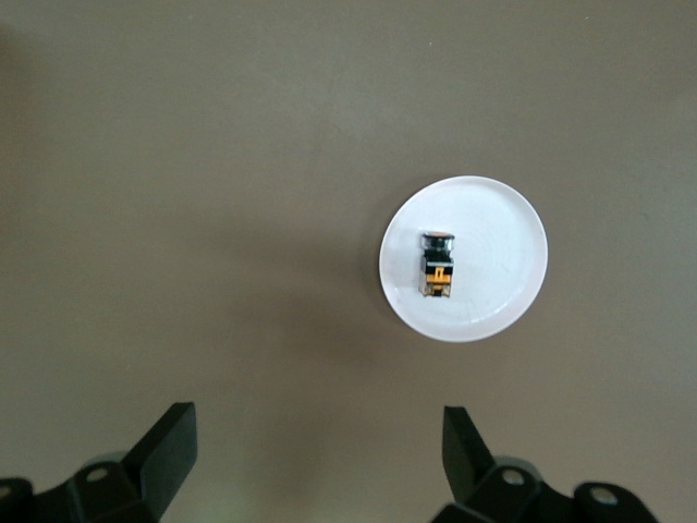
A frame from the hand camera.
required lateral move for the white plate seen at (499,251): right
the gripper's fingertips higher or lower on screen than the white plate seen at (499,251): lower
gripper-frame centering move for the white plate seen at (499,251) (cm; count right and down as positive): (18, -4)
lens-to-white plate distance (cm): 47
